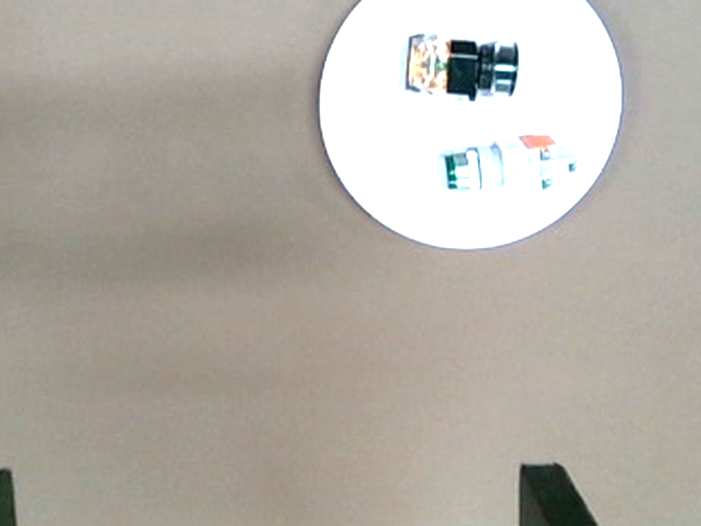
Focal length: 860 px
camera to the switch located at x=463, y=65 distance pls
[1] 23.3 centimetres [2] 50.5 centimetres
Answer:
[2]
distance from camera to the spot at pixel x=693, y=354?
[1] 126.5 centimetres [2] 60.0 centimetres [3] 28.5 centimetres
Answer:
[2]
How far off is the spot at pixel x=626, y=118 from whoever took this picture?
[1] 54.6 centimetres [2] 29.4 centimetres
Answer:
[1]
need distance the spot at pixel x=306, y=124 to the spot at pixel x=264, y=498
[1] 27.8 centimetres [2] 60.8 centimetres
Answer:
[1]
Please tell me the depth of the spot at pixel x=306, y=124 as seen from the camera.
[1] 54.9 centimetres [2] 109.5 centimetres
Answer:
[1]
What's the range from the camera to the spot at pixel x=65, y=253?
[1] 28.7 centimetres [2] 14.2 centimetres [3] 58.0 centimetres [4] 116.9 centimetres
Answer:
[3]
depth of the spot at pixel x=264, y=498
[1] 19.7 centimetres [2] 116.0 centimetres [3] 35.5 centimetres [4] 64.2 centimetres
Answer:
[4]
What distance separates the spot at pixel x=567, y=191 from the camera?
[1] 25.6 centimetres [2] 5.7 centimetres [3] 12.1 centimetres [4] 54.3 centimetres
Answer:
[4]
